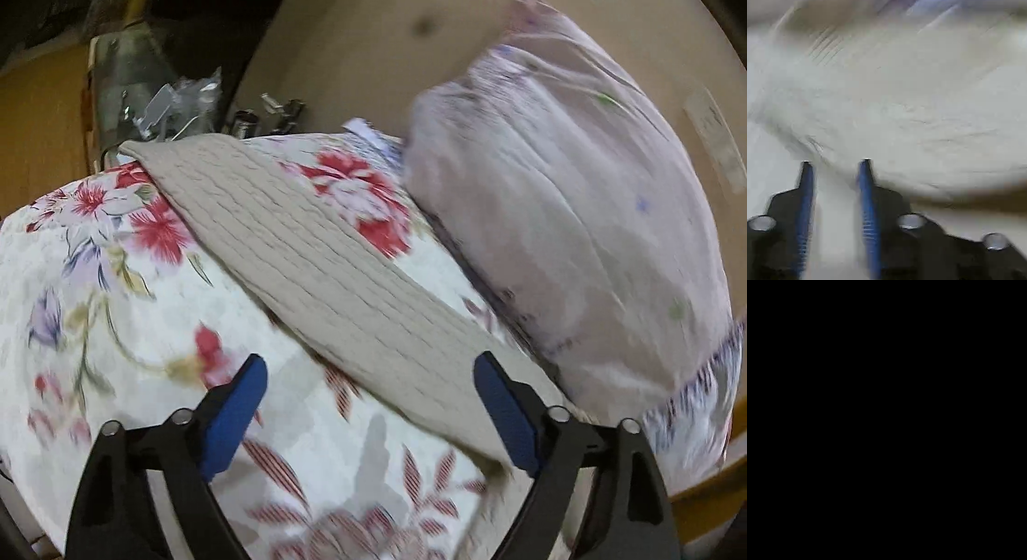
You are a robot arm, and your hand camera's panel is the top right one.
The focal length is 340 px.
Query: Tell me if the spot at pixel (854, 60) is nearer to the camera than 15 centimetres.
Result: no
Query: How far does the camera sit from the spot at pixel (783, 135) in centimetres? Just the number.
Result: 25.3
Query: Which is closer: the spot at pixel (849, 227), the spot at pixel (780, 219)?
Result: spot at pixel (780, 219)
